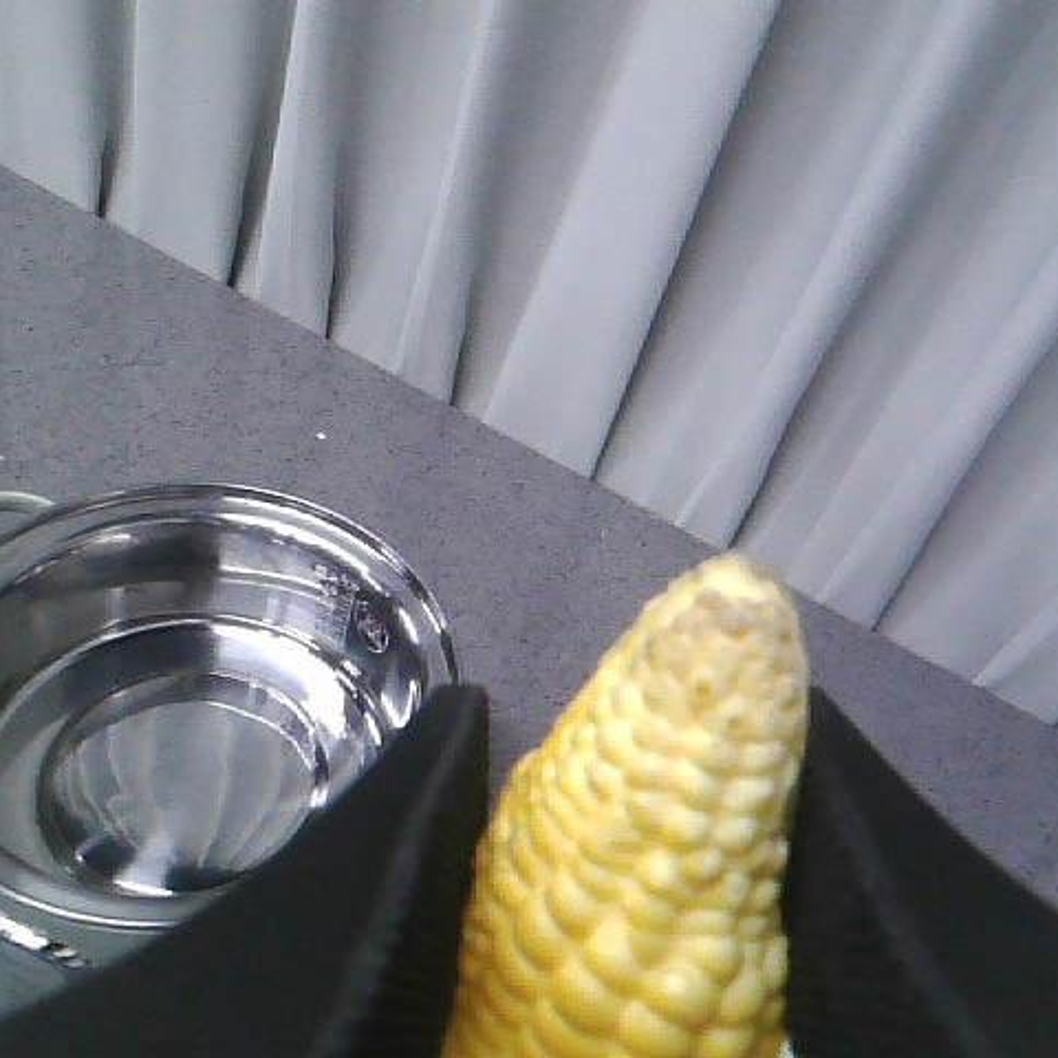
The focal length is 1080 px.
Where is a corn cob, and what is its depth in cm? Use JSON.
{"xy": [620, 935], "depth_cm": 9.2}
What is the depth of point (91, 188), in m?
0.910
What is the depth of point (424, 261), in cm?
79.8
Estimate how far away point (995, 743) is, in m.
0.802
